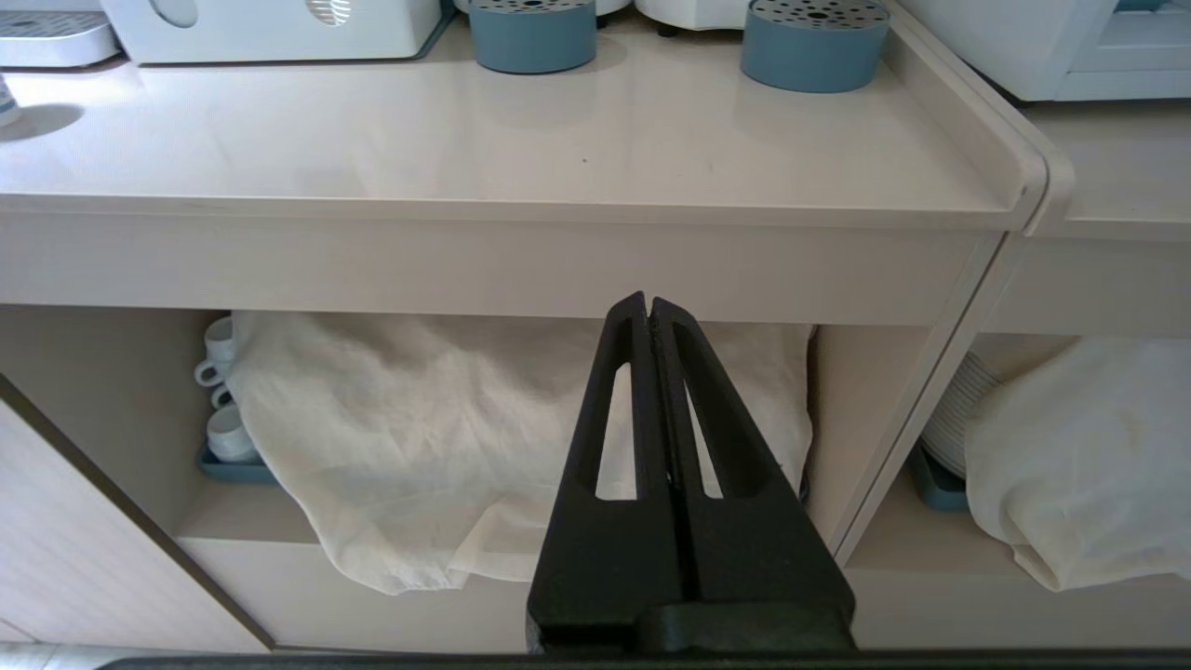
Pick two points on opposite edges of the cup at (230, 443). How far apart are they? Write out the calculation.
Actual size: about 7.2 cm
Edge pixels: (216, 411), (239, 463)
Apparent size = sqrt((239 - 216)^2 + (463 - 411)^2) = 57 px
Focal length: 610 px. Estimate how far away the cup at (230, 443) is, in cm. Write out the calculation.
Distance from the camera = focal length * actual size / apparent size = 610 * 7.2 / 57 = 77.1 cm
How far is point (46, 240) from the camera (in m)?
0.435
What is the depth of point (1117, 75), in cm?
44.8
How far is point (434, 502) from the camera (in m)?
0.764
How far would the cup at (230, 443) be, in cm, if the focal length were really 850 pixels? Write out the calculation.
Distance from the camera = focal length * actual size / apparent size = 850 * 7.2 / 57 = 107.4 cm
